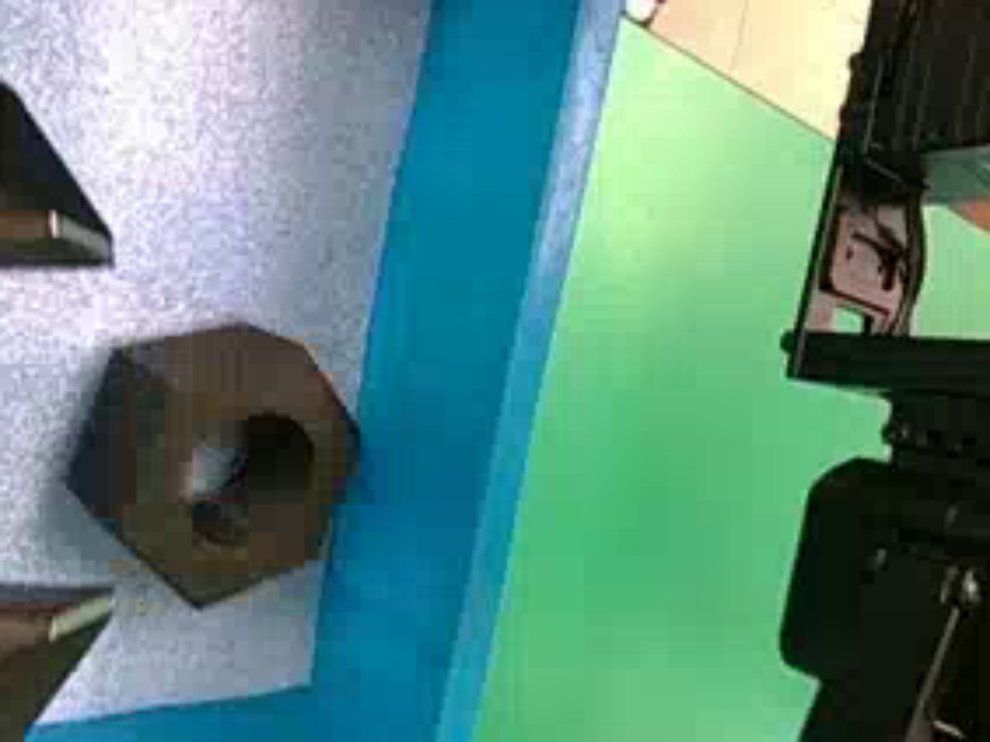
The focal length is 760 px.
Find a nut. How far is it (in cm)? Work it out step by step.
Location: (274, 386)
Opposite edges: (118, 351), (321, 554)
Apparent size = √((321 − 118)² + (554 − 351)²) = 287 px
Real size ≈ 11.1 cm
Depth = focal length × real size / apparent size = 760 × 11.1 / 287 = 29.4 cm
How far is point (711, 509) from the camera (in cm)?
53.0
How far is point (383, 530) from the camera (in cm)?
31.9
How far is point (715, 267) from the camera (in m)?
0.478
